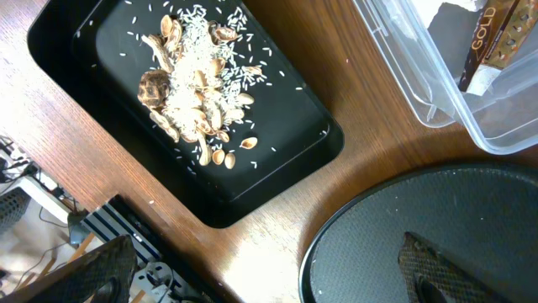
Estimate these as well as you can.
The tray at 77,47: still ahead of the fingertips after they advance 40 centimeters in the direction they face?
Nope
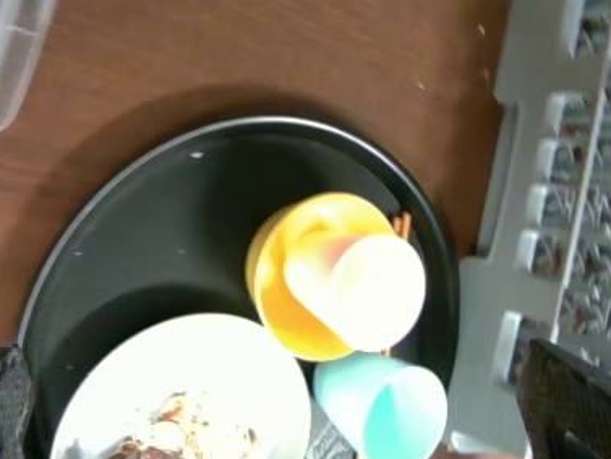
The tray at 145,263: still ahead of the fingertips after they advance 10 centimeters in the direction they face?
Yep
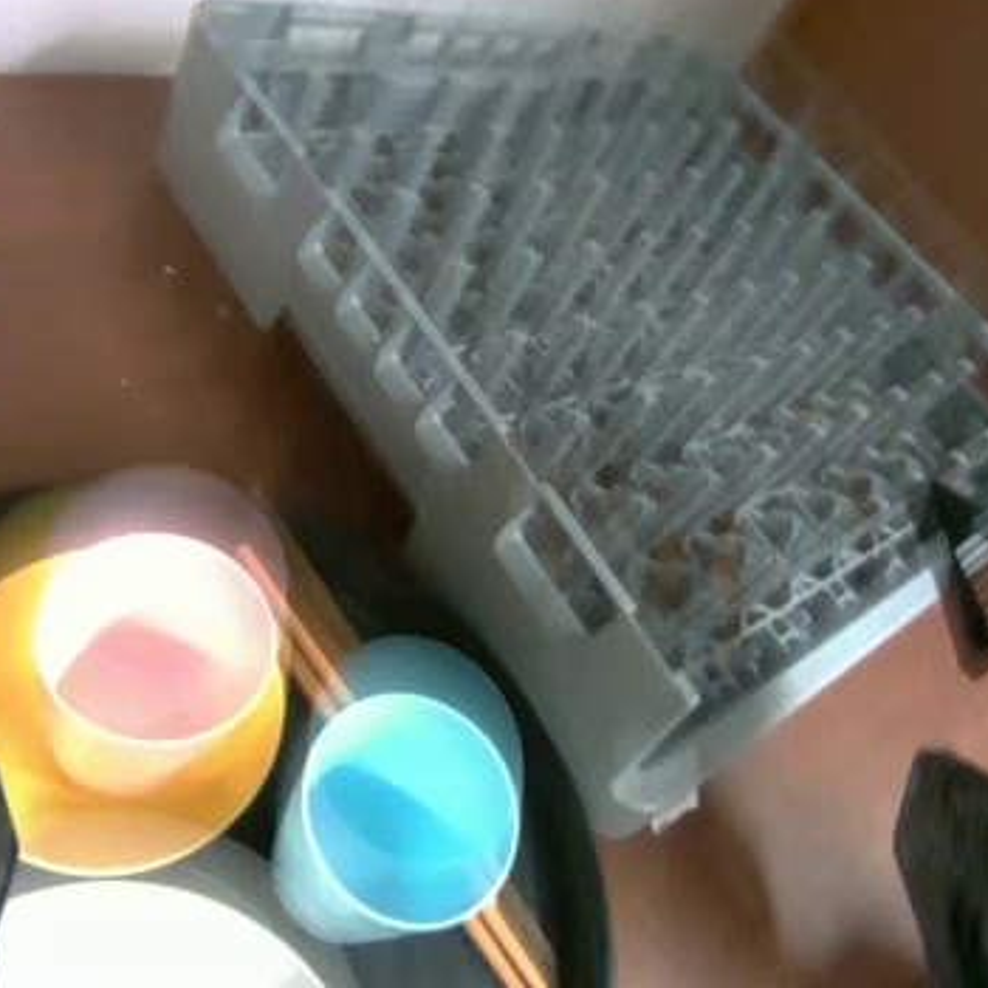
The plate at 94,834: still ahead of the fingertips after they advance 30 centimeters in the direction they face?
Nope
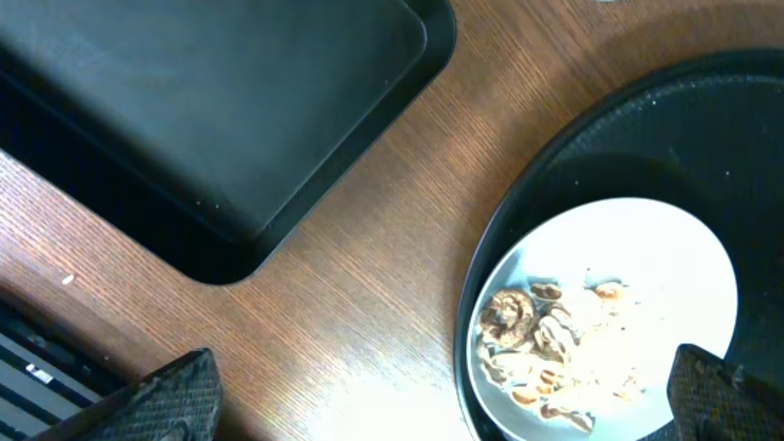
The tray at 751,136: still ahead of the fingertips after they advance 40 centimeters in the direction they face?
Nope
